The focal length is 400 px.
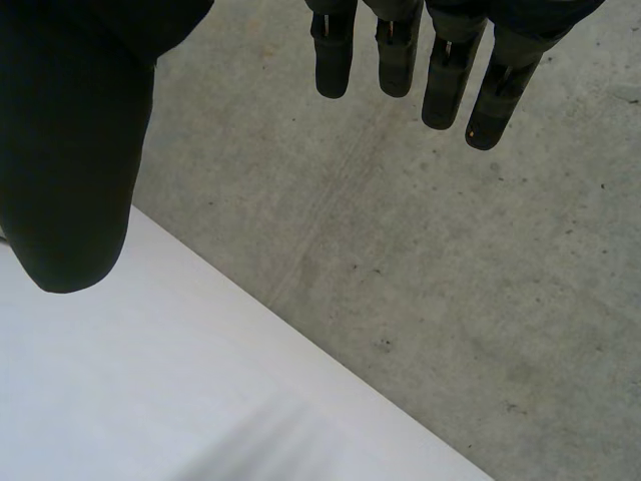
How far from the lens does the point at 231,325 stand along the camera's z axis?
58.2cm

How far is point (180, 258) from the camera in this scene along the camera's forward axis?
0.72 metres

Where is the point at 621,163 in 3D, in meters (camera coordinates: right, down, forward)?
(0.424, -0.102, 0.544)

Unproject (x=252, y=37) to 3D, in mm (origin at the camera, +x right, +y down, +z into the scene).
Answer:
(-123, -382, 752)

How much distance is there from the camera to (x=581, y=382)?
553mm

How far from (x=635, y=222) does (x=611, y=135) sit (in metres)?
0.13

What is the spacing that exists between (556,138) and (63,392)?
2.196 feet

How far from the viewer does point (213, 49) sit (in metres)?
0.78

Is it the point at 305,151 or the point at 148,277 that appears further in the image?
the point at 305,151

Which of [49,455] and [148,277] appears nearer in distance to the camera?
[49,455]

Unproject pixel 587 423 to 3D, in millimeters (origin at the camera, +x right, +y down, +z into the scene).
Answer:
(380, 262, 549)

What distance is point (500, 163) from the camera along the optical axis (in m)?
0.60

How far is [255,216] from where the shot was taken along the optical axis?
739 mm

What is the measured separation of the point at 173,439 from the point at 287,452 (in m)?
0.12

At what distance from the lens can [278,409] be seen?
45.5cm

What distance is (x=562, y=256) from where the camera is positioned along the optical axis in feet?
1.86

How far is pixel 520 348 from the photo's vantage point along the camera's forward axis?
58.1 cm

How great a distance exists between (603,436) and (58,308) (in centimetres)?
71.1

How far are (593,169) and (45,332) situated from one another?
2.297 ft

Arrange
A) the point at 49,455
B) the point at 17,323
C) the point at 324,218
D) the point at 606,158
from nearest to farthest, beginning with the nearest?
the point at 49,455, the point at 17,323, the point at 606,158, the point at 324,218

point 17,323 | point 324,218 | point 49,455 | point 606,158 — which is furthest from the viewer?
point 324,218

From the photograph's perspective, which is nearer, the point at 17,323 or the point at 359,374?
the point at 17,323

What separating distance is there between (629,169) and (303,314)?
21.06 inches
